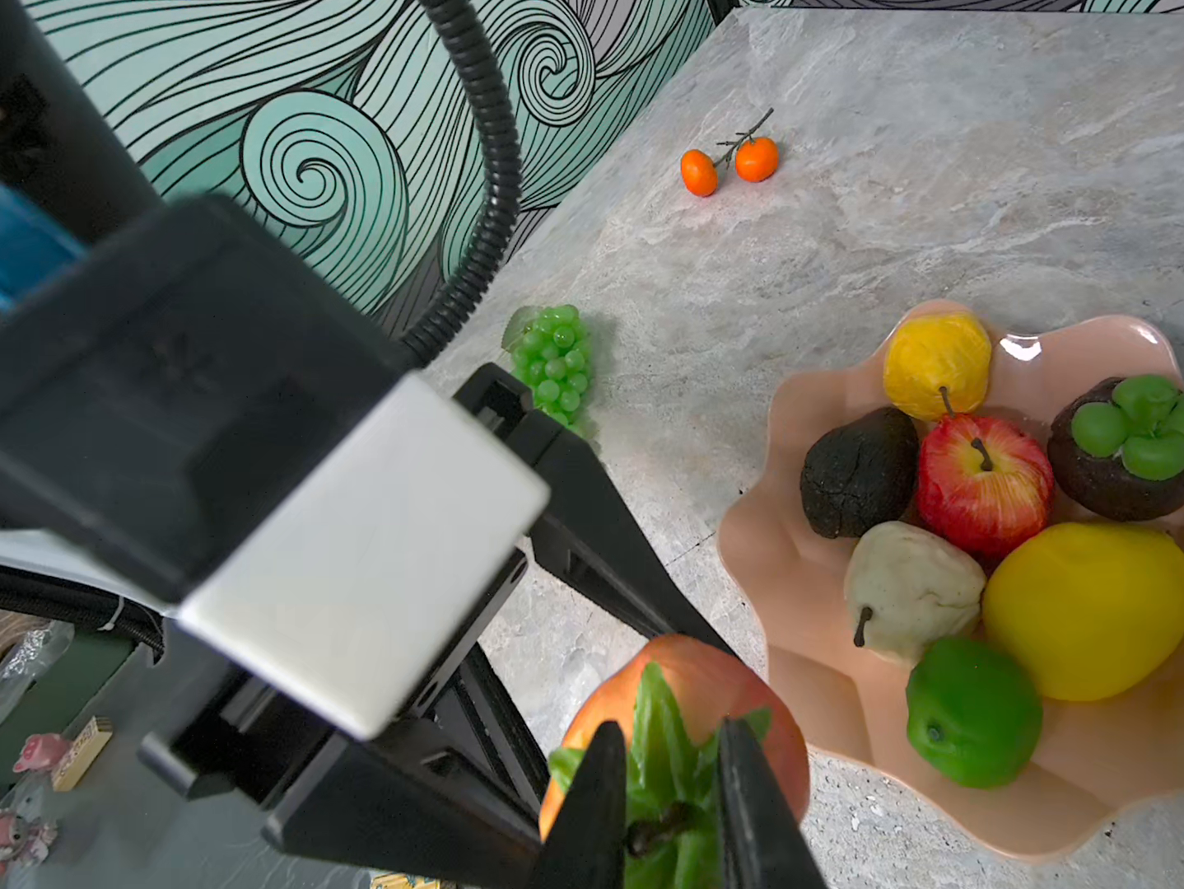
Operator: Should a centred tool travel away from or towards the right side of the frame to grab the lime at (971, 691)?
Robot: towards
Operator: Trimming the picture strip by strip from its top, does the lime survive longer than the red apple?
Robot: yes
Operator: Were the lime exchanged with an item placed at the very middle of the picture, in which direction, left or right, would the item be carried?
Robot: right
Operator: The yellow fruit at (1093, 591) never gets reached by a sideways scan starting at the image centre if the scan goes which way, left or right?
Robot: left
